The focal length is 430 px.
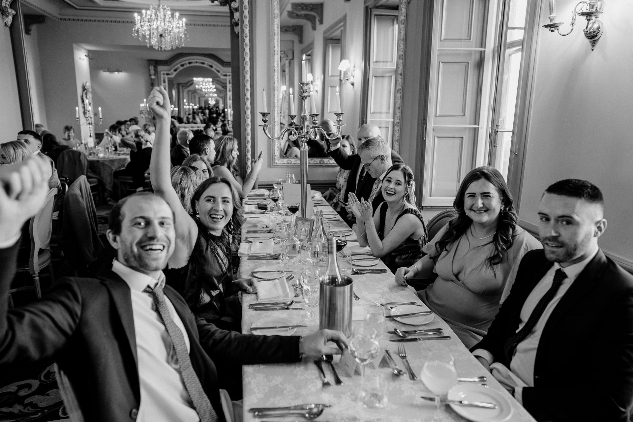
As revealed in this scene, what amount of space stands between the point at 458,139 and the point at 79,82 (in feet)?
31.4

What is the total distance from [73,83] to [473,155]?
943 cm

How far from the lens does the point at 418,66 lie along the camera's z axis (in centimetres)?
466

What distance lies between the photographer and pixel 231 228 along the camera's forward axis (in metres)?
2.41

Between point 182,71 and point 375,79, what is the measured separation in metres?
9.00

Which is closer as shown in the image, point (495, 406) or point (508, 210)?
point (495, 406)

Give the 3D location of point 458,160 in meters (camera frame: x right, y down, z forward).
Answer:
(1.42, -0.50, 4.29)

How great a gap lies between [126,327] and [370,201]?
2.01 m

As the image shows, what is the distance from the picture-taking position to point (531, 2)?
120 inches

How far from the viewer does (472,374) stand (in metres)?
1.26

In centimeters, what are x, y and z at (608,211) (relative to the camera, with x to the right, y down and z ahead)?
(169, 0, 249)

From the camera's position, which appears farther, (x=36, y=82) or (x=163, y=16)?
(x=36, y=82)

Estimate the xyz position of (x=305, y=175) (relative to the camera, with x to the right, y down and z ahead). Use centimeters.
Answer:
(-7, -22, 274)

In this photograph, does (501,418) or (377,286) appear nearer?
(501,418)

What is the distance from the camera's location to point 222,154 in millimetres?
4305

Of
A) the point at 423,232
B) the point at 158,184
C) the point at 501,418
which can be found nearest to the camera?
the point at 501,418

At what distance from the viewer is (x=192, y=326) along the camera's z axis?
4.39 feet

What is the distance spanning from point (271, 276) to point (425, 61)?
306 cm

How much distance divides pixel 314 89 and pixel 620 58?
384 cm

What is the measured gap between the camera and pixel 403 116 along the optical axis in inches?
192

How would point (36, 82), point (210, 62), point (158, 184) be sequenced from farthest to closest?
1. point (210, 62)
2. point (36, 82)
3. point (158, 184)

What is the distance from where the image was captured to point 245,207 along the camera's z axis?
3.79 m

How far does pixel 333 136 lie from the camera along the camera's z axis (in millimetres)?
4711
